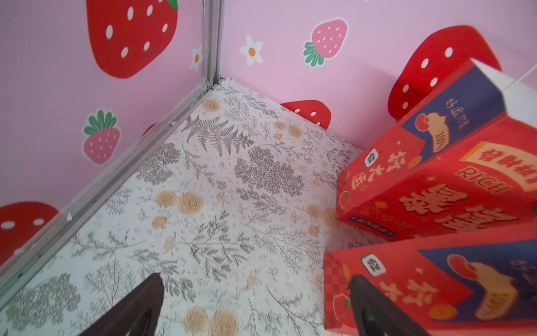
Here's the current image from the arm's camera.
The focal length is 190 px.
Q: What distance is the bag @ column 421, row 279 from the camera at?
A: ~18.8 centimetres.
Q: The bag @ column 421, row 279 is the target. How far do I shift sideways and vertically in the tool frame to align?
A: Right 16.0 centimetres, down 8.5 centimetres.
